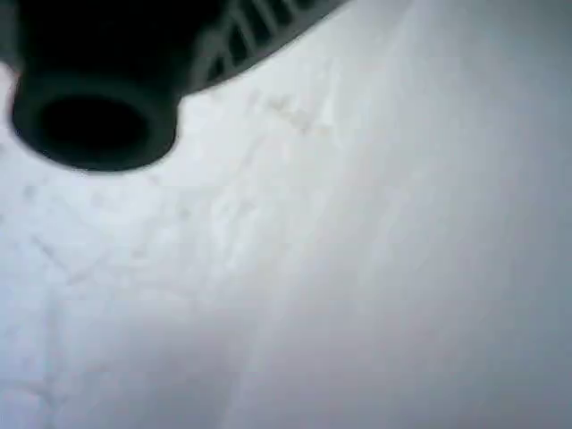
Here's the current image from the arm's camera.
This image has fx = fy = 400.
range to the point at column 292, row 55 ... 204 millimetres.
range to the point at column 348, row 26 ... 205 millimetres.
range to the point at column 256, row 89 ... 205 millimetres.
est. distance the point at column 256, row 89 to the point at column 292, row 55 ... 25 millimetres.
